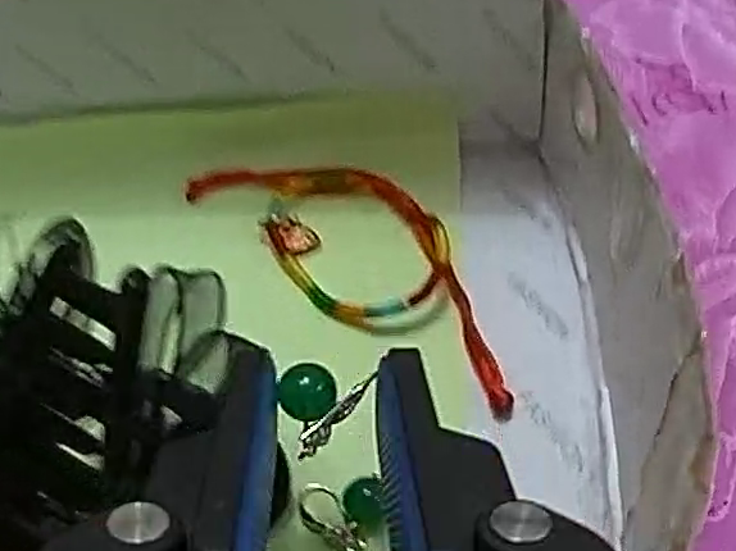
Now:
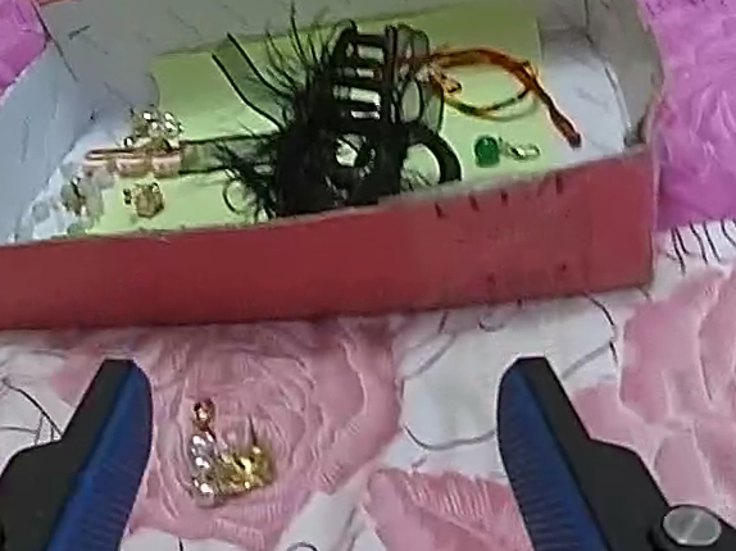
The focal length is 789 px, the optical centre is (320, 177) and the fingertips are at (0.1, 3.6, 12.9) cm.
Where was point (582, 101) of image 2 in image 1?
[523, 311]
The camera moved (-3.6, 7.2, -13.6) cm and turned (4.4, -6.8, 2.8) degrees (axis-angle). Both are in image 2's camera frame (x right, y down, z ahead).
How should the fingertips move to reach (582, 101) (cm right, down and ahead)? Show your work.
In image 1: (523, 311)
Lens distortion: small
Corrected for the turn = (523, 311) rotated by (-4.4, 6.8, -2.8) degrees = (639, 368)
Disparity in y = 368 - 101 = 267 px
Pixels from centre = 368 - 177 = 191 px
Depth = (focal length × move down - pixels from centre × move ahead) / disparity = (789 × 7.2 - 191 × (-13.6)) / 267 = (5680.8 - (-2597.6)) / 267 = 8278.4 / 267 = 31.0 cm
Right of the camera ≈ 10.7 cm
Down from the camera ≈ -3.1 cm
From the fingertips = (right, down, depth) - fingertips = (10.7, -3.1, 31.0) - (0.1, 3.6, 12.9) = (10.6, -6.7, 18.1) cm
Between the fingers? no
